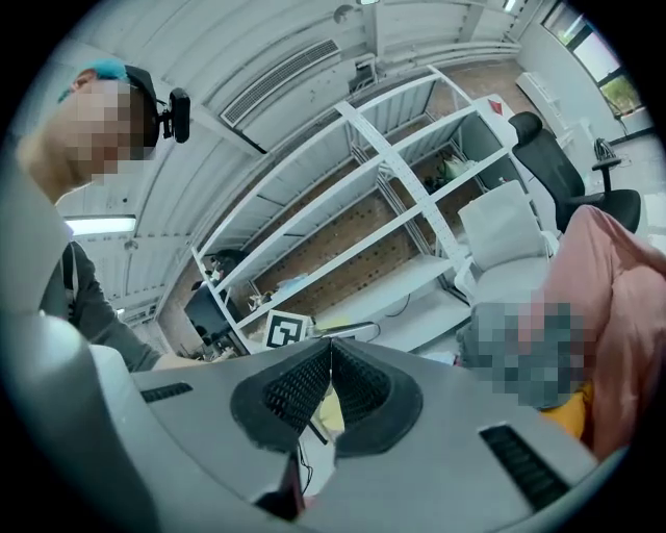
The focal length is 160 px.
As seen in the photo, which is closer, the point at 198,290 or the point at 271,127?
the point at 271,127

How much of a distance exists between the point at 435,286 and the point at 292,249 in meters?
1.685

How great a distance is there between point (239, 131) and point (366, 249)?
6.384 feet

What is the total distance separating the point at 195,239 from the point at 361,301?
8.735 feet

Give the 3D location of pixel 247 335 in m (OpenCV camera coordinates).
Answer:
(-0.929, 0.774, 1.478)

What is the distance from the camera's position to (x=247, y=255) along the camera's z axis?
1656 millimetres

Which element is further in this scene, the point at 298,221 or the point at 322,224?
the point at 322,224

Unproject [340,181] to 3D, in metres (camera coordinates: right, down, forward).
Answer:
(0.048, -0.563, 1.007)

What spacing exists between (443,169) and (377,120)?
74.2 cm

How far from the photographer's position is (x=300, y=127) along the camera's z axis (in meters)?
1.516

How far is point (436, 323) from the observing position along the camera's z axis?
1081mm

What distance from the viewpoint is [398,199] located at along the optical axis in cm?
148.3

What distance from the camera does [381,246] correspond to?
164.2cm

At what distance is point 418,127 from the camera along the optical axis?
1.339 metres

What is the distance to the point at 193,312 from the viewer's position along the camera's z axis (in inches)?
72.68

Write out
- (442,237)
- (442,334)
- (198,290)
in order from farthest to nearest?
(198,290) → (442,334) → (442,237)

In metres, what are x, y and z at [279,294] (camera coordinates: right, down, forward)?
(-0.458, 0.257, 1.274)

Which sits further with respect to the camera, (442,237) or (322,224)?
(322,224)

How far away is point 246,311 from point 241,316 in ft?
1.516

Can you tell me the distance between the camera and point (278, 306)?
2041 mm

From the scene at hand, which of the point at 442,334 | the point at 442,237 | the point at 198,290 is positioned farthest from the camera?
the point at 198,290

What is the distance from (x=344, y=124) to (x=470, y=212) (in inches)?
44.06

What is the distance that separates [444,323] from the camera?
1.011 meters
